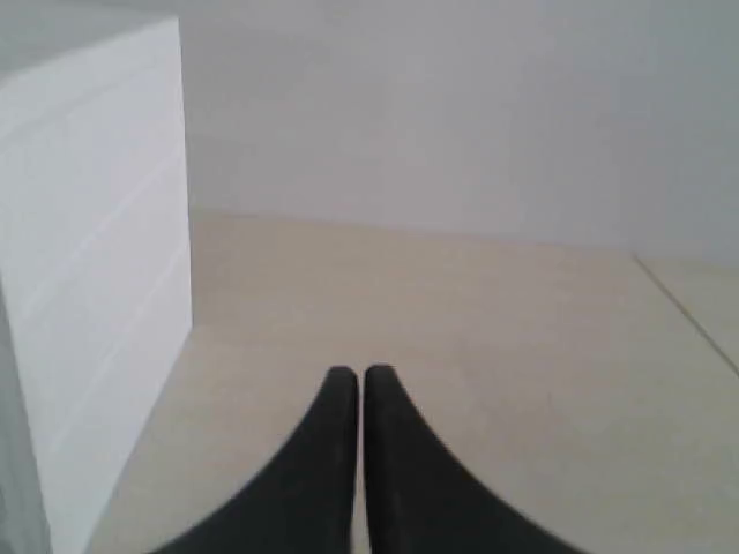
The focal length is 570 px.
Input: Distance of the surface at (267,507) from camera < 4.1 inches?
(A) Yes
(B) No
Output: A
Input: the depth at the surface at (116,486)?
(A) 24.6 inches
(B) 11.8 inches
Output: B
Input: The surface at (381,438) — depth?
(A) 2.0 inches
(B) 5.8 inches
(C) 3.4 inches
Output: C
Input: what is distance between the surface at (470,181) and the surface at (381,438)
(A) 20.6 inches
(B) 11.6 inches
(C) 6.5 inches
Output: A
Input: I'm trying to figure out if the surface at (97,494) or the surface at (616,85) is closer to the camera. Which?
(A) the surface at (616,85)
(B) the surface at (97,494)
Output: B
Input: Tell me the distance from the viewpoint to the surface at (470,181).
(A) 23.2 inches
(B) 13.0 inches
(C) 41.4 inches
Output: A
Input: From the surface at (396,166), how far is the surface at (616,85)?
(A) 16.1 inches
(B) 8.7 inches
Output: B
